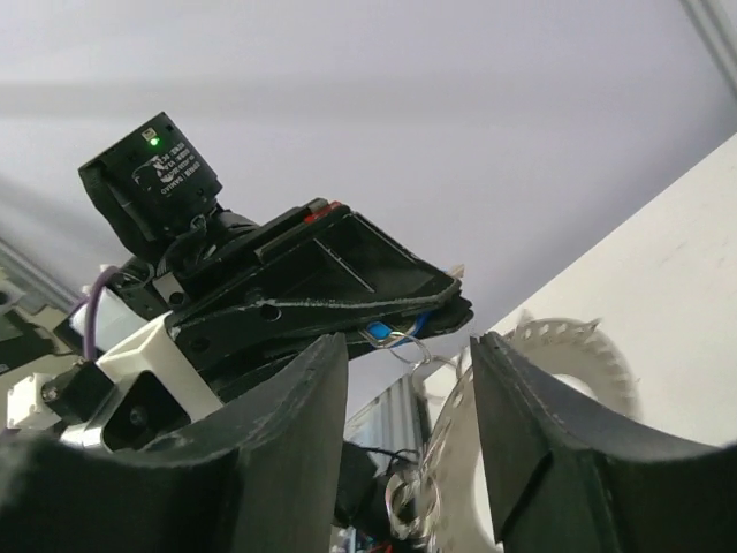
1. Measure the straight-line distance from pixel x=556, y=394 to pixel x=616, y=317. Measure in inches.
23.3 inches
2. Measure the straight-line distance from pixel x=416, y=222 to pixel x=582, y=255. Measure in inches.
11.5 inches
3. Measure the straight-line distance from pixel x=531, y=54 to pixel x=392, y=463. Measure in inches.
25.0 inches
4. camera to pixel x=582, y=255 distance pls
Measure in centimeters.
82.5 centimeters
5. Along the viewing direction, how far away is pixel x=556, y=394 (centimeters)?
8.9 centimeters
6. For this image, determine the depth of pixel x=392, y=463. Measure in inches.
28.2 inches
